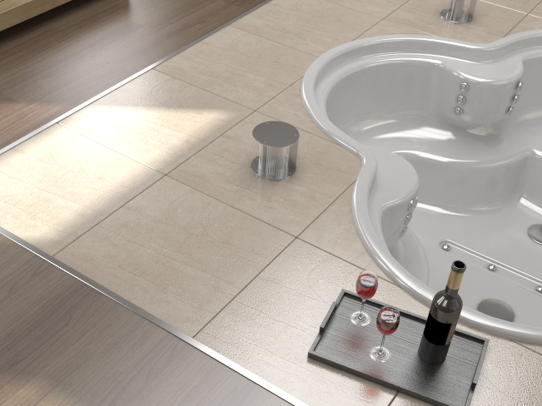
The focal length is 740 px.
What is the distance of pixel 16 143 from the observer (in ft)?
8.09

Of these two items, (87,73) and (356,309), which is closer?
(356,309)

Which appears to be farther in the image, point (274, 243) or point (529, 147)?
point (529, 147)

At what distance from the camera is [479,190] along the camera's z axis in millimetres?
3302

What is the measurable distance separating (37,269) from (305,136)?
1.04 m

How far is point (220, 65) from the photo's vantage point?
9.73ft

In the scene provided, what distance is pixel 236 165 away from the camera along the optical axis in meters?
2.44

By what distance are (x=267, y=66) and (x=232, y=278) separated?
1.22 meters

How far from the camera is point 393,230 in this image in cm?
249

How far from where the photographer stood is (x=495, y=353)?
1862 mm

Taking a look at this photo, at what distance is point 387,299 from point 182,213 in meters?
0.67

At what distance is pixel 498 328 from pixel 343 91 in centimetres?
148

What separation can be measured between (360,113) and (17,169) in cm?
155

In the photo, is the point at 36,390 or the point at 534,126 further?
the point at 534,126

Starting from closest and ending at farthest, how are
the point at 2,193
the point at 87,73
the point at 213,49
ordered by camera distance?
the point at 2,193 < the point at 87,73 < the point at 213,49

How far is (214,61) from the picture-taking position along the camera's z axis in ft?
9.81

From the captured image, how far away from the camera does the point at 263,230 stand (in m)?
2.19

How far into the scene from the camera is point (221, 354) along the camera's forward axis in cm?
181

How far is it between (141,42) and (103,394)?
1.78m

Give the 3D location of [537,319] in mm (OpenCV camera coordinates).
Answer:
(1031, 453, 2844)

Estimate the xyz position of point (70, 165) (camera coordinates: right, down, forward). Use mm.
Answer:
(-648, -119, 2390)

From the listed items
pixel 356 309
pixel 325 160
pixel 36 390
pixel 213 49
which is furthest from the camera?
pixel 213 49

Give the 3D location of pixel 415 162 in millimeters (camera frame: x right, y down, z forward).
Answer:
(635, -177, 3278)
